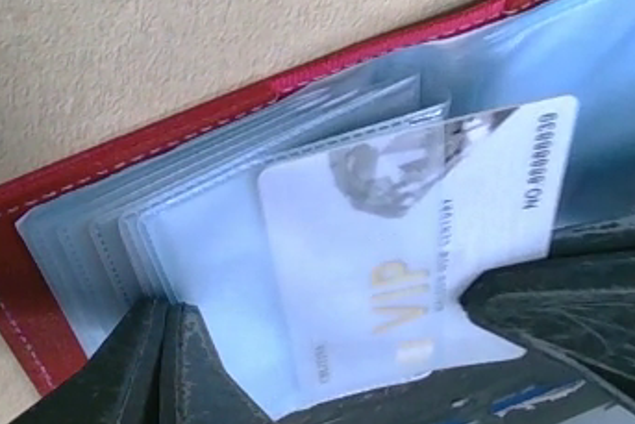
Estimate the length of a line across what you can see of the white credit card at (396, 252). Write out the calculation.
True size ≈ 5.6 cm
Opposite edges: (274, 278), (554, 219)
Apparent size = sqrt((554 - 274)^2 + (278 - 219)^2) = 286 px
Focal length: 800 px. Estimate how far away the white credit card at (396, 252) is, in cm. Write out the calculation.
Depth = focal length * true size / apparent size = 800 * 5.6 / 286 = 15.7 cm
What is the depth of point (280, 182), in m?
0.134
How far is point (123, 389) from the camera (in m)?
0.097
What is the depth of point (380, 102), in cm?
13.5
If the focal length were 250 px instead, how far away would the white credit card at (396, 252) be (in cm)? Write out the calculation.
Depth = focal length * true size / apparent size = 250 * 5.6 / 286 = 4.9 cm
